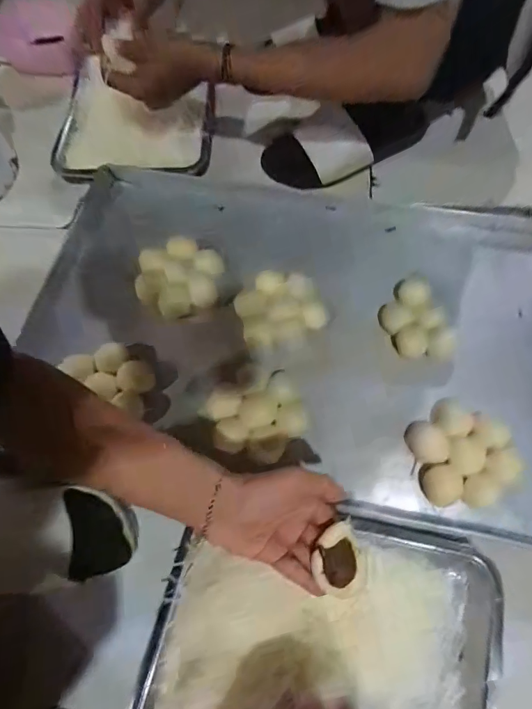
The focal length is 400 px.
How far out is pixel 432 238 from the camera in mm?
583

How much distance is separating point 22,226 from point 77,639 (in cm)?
62.8

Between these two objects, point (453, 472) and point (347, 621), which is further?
point (453, 472)

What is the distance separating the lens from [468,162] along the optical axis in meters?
0.663

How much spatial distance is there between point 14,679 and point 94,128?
797mm

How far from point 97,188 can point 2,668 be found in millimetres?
662

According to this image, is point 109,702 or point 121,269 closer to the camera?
point 109,702

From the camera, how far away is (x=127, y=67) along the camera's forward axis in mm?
600

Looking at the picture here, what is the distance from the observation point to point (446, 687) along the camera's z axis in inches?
14.44

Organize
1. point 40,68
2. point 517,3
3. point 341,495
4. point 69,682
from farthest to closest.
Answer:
point 40,68 → point 517,3 → point 69,682 → point 341,495

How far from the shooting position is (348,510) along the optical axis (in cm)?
42.7

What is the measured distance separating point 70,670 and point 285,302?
0.482m

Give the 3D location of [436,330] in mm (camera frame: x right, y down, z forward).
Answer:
(223, -28, 507)

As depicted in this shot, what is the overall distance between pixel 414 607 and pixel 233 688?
20.0 centimetres

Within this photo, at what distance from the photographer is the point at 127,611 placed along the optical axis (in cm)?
46.4

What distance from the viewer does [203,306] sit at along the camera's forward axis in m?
0.579

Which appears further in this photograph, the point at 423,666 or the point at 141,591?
the point at 141,591

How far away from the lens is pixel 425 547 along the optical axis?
0.404m

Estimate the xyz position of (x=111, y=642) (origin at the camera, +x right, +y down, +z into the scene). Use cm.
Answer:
(-17.2, 32.7, 44.4)

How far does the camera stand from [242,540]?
0.326 m

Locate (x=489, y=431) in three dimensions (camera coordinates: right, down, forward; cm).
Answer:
(26.0, 9.0, 43.8)

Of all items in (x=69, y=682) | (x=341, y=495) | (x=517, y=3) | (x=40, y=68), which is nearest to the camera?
(x=341, y=495)

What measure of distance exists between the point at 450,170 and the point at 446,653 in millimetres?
694
